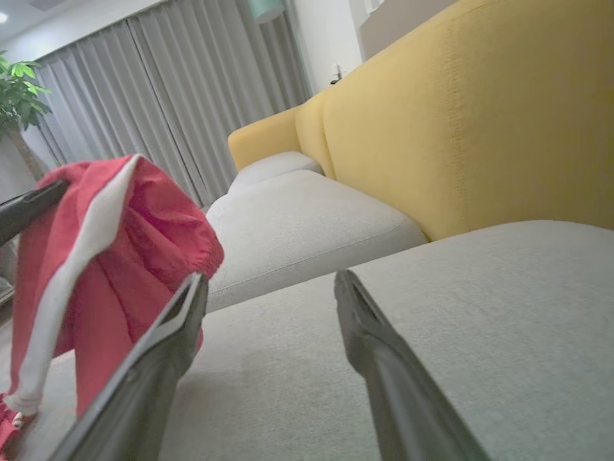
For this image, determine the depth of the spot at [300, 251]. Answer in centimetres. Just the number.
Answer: 64.4
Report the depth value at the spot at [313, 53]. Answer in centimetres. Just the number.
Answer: 273.6
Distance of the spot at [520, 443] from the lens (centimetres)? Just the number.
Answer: 18.4
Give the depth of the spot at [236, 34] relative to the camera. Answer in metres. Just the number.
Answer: 3.250
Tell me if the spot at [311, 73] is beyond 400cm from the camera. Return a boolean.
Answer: false
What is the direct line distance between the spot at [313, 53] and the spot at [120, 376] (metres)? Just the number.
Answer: 3.061
